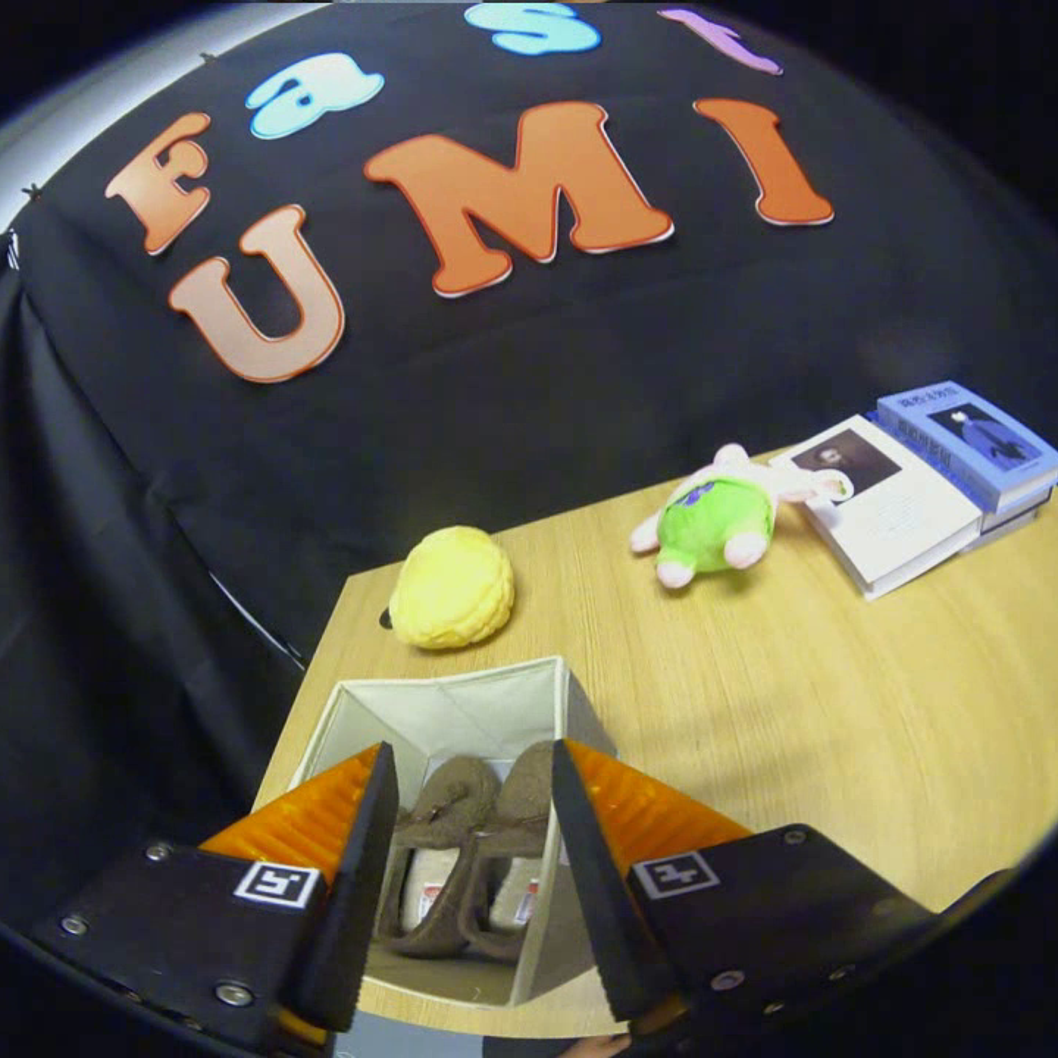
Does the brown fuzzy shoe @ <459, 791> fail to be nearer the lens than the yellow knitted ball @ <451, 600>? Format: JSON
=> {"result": "no"}
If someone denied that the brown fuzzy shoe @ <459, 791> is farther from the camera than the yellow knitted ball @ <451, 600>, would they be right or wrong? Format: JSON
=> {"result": "right"}
